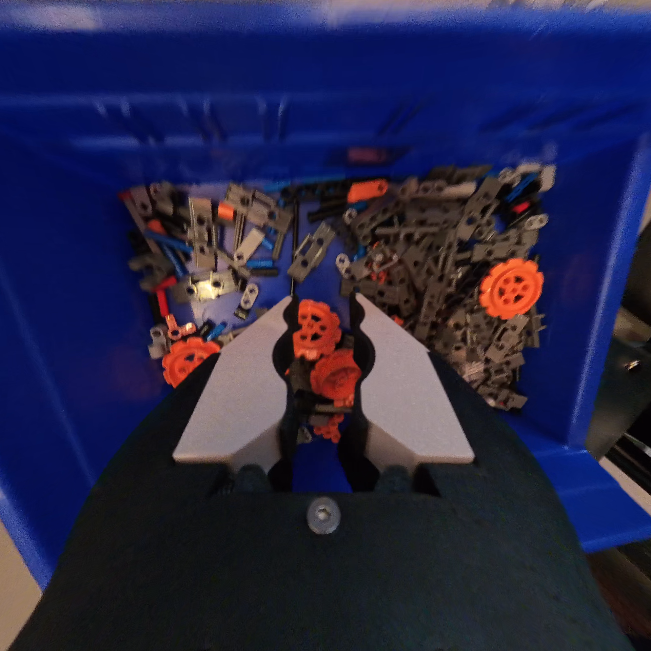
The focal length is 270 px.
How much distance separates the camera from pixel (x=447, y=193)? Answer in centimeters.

About 16.2 centimeters

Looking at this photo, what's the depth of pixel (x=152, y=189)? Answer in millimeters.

About 144 millimeters

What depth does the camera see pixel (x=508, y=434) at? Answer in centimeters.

About 6.7 centimeters

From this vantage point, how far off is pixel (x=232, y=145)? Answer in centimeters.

About 10.9 centimeters

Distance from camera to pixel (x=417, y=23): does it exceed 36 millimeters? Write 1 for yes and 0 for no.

1

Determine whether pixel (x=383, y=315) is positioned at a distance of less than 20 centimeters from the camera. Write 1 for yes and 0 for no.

1

